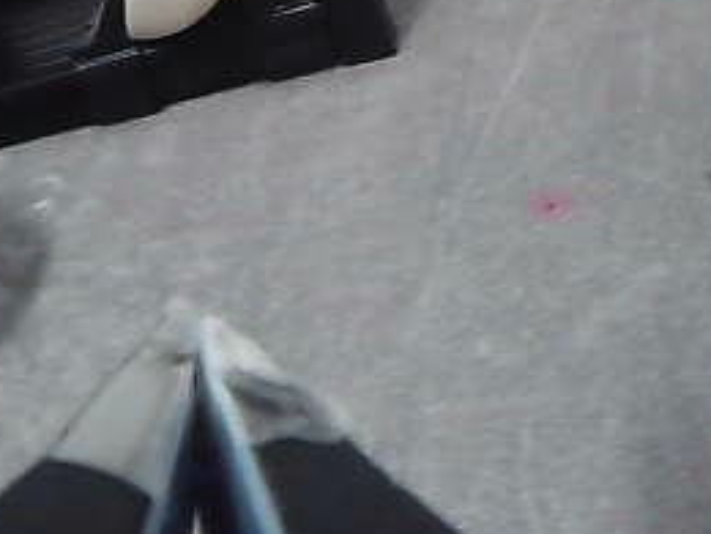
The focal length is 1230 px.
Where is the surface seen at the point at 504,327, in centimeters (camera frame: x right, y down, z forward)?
(3.3, 1.3, 28.6)

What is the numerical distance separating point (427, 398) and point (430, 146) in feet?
0.274

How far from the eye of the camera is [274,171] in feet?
1.152

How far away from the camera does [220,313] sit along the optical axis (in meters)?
0.317

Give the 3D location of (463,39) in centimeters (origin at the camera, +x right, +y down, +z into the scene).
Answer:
(3.2, -6.7, 36.5)

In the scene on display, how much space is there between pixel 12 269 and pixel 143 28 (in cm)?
8.2

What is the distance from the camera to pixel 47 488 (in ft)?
0.301

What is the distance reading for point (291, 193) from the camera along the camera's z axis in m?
0.342

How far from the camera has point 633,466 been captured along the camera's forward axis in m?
0.252

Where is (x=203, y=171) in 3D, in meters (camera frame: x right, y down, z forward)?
(-0.044, -0.028, 0.362)

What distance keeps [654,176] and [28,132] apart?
0.679 ft

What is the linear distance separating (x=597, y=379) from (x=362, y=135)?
11.1 centimetres

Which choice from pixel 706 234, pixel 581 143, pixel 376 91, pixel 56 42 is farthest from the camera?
pixel 56 42

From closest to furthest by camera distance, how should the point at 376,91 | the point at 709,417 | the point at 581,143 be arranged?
the point at 709,417 → the point at 581,143 → the point at 376,91

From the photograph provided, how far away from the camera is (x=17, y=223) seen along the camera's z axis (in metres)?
0.374

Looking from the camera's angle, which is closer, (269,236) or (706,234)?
(706,234)

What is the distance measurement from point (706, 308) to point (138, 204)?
0.164 metres

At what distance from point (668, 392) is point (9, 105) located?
235 millimetres

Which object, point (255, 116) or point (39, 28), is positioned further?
point (39, 28)

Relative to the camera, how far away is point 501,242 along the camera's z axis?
0.303 meters

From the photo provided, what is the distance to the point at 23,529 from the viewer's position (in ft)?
0.283

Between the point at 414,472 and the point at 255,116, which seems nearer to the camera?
the point at 414,472

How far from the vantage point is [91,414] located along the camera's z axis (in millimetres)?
104
